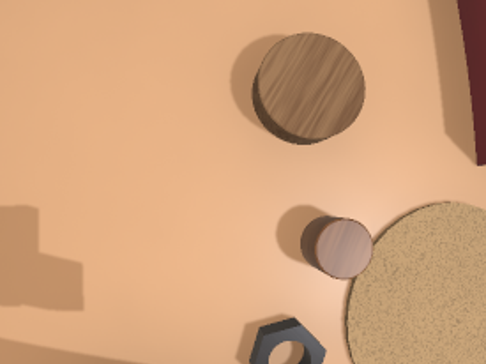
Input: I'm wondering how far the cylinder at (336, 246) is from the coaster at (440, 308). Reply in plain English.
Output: The straight-line distance between the coaster at (440, 308) and the cylinder at (336, 246) is 6.5cm.
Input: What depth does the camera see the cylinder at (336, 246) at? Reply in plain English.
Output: From the lens, the cylinder at (336, 246) is about 16.9cm away.
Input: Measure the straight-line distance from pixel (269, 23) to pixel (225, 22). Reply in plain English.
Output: The 3D distance between pixel (269, 23) and pixel (225, 22) comes to 1.8cm.
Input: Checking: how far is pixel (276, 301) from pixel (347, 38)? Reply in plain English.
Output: Pixel (276, 301) and pixel (347, 38) are 11.2cm apart.
